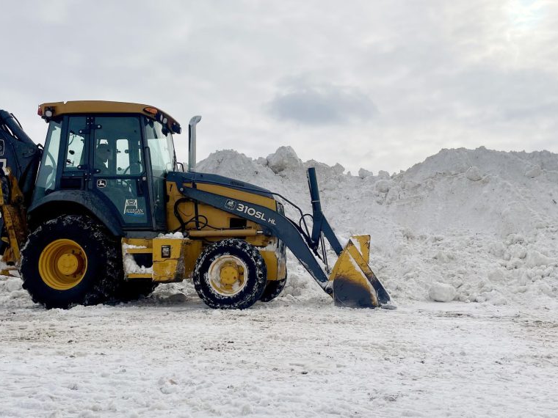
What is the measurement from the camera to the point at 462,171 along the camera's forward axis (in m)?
14.8

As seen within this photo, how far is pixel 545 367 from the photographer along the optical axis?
391 cm

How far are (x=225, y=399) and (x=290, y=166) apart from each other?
44.0 feet

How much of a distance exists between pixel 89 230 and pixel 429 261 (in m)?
6.71

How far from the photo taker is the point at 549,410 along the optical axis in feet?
9.52

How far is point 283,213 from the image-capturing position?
807 centimetres

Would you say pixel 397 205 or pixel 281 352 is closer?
pixel 281 352

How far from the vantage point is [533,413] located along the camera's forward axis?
2841 mm

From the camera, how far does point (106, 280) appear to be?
7.28 metres

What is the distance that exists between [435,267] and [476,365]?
260 inches

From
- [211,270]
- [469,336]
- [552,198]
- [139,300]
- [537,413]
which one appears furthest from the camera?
[552,198]

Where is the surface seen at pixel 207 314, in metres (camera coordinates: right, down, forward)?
(-0.86, 1.27, 6.60)

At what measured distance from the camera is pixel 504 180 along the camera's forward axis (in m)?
13.9

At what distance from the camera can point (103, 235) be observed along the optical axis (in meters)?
7.37

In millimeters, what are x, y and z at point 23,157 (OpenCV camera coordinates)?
(-3720, -755, 8044)

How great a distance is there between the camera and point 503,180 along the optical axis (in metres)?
13.8

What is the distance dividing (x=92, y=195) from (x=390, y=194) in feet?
29.5

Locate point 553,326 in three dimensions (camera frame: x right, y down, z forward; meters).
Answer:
(3.01, 1.29, 5.90)

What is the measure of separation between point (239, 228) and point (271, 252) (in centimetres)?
62

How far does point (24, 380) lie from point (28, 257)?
4377mm

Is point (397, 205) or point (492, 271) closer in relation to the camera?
point (492, 271)

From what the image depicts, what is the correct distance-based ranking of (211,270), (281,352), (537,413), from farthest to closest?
(211,270)
(281,352)
(537,413)

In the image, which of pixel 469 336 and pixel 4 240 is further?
pixel 4 240
